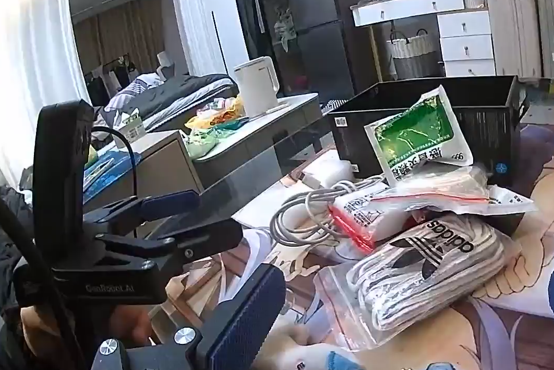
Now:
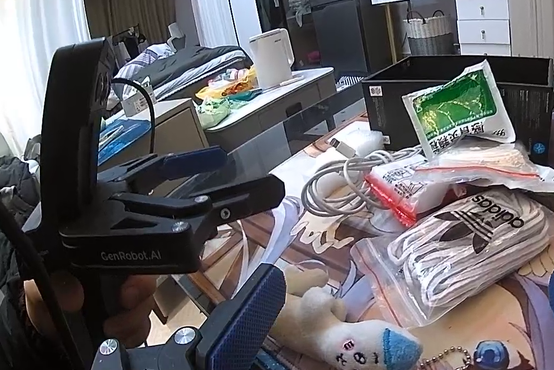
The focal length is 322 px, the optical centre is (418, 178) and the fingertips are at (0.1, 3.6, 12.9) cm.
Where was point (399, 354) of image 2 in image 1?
out of view
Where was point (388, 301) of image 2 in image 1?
[342, 325]
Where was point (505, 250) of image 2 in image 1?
[456, 274]
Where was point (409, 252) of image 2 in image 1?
[364, 279]
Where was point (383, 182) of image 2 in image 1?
[344, 212]
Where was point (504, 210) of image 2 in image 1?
[456, 235]
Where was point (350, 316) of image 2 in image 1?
[311, 339]
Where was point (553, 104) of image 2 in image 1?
[512, 124]
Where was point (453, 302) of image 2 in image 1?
[401, 326]
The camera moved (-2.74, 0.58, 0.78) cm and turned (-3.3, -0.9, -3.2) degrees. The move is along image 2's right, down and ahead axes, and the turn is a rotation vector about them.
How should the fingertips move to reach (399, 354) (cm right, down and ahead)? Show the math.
Same point in image 1: out of view, so can't triangulate
Depth ≈ 11.3 cm
Right of the camera ≈ -0.7 cm
Down from the camera ≈ 6.9 cm
Offset = (right, down, depth) - fingertips = (-0.7, 6.9, 11.3) - (0.1, 3.6, 12.9) = (-0.8, 3.3, -1.6) cm
Between the fingers? no
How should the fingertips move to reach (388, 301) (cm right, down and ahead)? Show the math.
Same point in image 1: (342, 325)
Lens distortion: too large to triangulate
Depth ≈ 15.3 cm
Right of the camera ≈ -1.5 cm
Down from the camera ≈ 6.2 cm
Offset = (right, down, depth) - fingertips = (-1.5, 6.2, 15.3) - (0.1, 3.6, 12.9) = (-1.6, 2.6, 2.4) cm
Between the fingers? no
